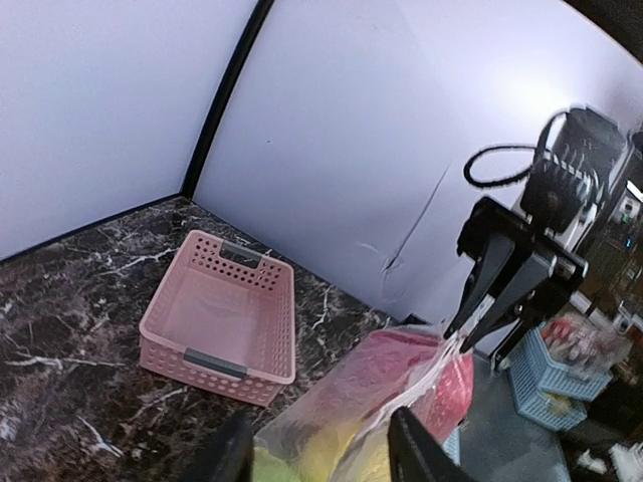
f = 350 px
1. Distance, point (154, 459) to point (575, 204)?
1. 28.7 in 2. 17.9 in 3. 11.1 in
2
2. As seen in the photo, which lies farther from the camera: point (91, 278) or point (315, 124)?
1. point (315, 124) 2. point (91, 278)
1
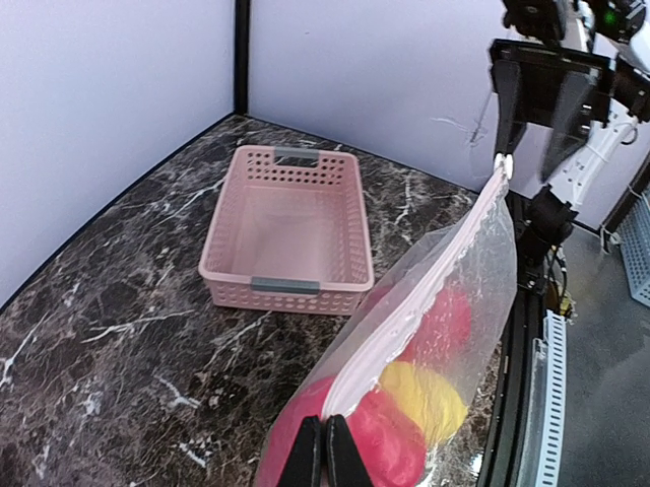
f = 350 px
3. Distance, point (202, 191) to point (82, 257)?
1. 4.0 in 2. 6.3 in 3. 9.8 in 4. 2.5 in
3
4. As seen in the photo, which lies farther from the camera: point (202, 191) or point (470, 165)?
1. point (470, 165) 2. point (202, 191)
1
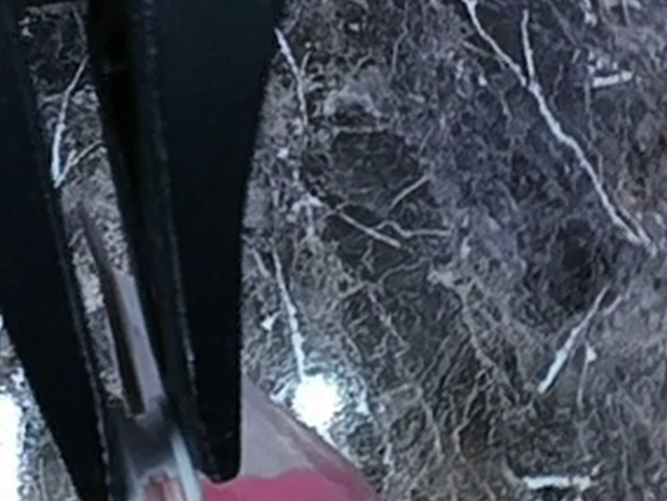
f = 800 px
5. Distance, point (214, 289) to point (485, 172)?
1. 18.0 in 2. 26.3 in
1
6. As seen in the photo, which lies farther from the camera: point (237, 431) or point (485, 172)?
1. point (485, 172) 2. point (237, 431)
1
